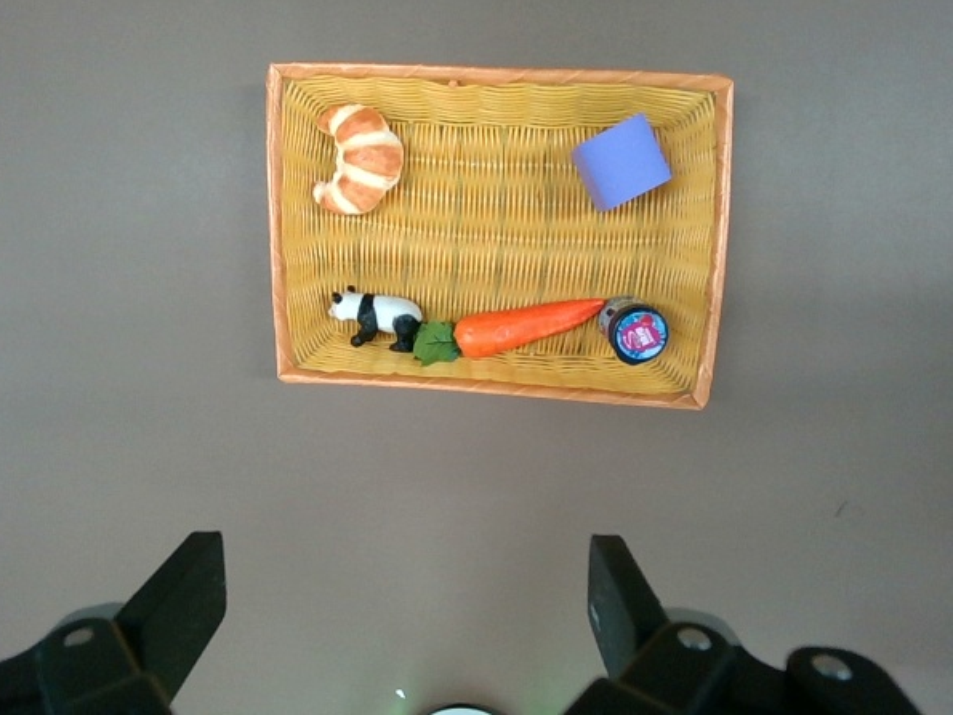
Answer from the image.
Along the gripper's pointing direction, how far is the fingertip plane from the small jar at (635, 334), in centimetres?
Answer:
About 36.1 centimetres.
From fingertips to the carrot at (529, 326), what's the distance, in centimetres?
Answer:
About 44.0 centimetres.
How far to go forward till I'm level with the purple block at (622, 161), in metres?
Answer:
About 0.373 metres.
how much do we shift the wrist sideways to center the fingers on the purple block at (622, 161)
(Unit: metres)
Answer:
Right by 0.158 metres.
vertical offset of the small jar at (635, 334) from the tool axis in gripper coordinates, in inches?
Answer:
Up by 1.3 inches.
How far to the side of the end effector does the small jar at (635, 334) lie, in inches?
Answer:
Right by 6.6 inches.
